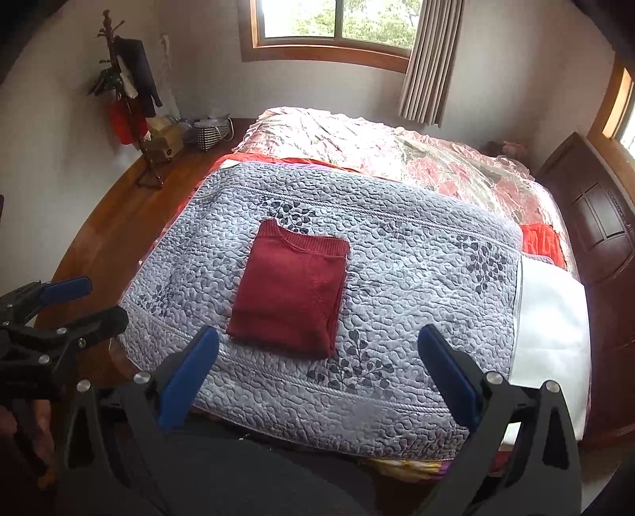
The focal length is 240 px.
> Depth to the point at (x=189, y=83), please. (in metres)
The estimated depth of the point at (x=189, y=83) from the camera is 1.762 metres.
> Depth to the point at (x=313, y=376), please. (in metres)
The estimated depth of the point at (x=313, y=376) from the camera is 0.483 metres.
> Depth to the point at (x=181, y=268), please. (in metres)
The estimated depth of the point at (x=181, y=268) from the camera is 0.625 metres.
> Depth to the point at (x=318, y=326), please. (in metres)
The estimated depth of the point at (x=318, y=326) from the camera is 0.501 metres.
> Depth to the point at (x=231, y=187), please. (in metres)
The estimated depth of the point at (x=231, y=187) from the camera is 0.749 metres.
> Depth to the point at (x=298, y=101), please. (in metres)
The estimated depth of the point at (x=298, y=101) from the camera is 1.866 metres.
